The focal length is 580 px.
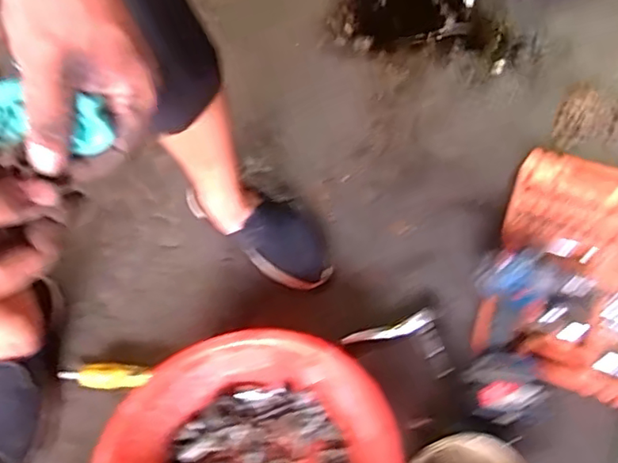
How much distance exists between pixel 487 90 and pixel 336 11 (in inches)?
15.40

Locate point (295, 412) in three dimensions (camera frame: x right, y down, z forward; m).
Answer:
(-0.015, 0.267, 0.853)

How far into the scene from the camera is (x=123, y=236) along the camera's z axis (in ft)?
3.37

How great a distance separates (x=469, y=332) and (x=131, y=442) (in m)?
0.51

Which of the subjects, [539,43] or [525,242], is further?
[539,43]

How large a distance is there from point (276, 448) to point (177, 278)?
33.5cm

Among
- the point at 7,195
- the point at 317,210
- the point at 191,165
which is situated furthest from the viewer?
the point at 317,210

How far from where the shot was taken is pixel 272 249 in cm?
95.0

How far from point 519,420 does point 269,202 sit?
0.54m

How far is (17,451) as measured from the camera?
858 mm

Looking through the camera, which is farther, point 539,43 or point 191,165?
point 539,43

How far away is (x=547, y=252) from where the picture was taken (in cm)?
90.7

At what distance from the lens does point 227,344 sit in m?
0.81

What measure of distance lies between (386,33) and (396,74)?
0.12 m

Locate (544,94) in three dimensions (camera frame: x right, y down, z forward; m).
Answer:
(0.481, -0.278, 1.123)

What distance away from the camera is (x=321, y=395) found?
2.753 feet

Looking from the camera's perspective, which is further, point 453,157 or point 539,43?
point 539,43

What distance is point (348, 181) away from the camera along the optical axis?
3.478ft

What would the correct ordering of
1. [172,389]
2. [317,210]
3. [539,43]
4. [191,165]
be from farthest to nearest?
[539,43], [317,210], [191,165], [172,389]

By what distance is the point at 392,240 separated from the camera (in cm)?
99.9

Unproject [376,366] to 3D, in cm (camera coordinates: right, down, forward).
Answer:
(10.8, 20.8, 88.0)

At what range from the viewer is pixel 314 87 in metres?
1.19

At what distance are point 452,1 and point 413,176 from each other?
0.50 m
